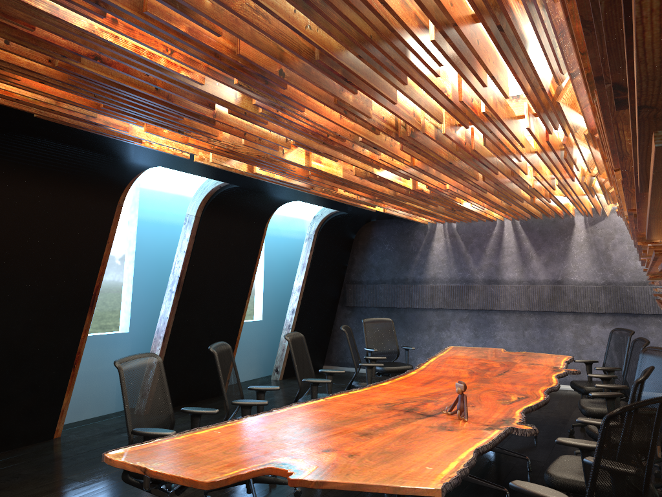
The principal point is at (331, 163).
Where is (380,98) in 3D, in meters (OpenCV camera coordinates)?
(0.33, -0.43, 3.74)

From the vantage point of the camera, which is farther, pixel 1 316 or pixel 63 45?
pixel 1 316

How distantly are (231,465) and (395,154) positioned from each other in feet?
9.89

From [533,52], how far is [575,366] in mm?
8425

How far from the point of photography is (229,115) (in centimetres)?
432

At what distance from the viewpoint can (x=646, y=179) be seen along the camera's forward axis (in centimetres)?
149

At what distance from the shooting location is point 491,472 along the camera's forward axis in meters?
5.38

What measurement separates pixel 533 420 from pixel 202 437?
5539 millimetres

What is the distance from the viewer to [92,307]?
662cm

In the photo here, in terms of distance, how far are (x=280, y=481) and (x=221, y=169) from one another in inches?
130

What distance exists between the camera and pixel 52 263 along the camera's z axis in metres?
6.04

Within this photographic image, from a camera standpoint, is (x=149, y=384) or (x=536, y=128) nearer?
(x=149, y=384)

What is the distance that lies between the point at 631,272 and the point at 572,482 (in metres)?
7.05

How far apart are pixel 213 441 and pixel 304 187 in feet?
12.8

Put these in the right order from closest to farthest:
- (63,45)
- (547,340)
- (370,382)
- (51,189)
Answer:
(63,45) < (51,189) < (370,382) < (547,340)

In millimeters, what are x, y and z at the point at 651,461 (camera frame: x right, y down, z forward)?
(1583, 1466, 2795)

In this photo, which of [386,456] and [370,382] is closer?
[386,456]

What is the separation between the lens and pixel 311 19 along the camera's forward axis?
8.43 ft

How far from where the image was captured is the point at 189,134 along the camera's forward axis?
15.2ft

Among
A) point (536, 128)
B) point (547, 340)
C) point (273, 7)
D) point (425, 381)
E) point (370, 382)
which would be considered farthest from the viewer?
point (547, 340)

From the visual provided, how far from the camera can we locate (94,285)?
6.56m

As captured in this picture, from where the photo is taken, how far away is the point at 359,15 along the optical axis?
8.37 ft

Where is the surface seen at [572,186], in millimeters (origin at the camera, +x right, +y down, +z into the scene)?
(2989, 280, 7018)
